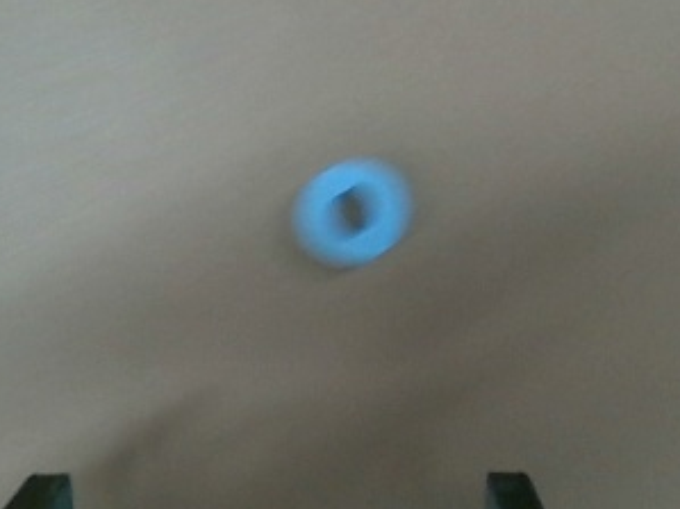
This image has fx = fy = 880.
> Taking depth into account, what's the distance between pixel x=53, y=441 and pixel x=419, y=446, in centimeters?
9.0 cm
> What's the camera's distance to pixel x=419, y=446, in centimeters?
23.1 cm
> i need the depth for pixel x=542, y=471
I need it in centimeters.
23.8 cm
> Give me the direct distance from pixel x=524, y=410 to pixel x=537, y=485. I need it in centimeters.
2.0 cm
> Give me the range from the camera to pixel x=296, y=180. I need it in centimeters.
22.0 cm
> How far from the camera would you say pixel x=390, y=276 is, in centimeters?
22.6 cm
> Say the depth of pixel x=524, y=410. I need it in centimeters.
23.5 cm
